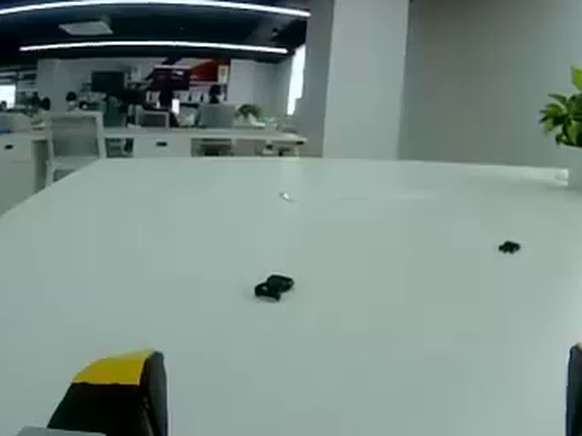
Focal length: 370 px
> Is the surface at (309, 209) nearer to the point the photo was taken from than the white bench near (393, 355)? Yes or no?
no
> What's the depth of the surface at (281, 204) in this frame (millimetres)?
559 millimetres
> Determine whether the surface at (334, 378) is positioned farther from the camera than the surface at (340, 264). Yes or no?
no
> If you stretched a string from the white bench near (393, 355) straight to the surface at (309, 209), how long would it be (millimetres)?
343 millimetres
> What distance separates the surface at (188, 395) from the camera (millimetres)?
165 millimetres
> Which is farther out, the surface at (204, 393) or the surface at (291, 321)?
the surface at (291, 321)
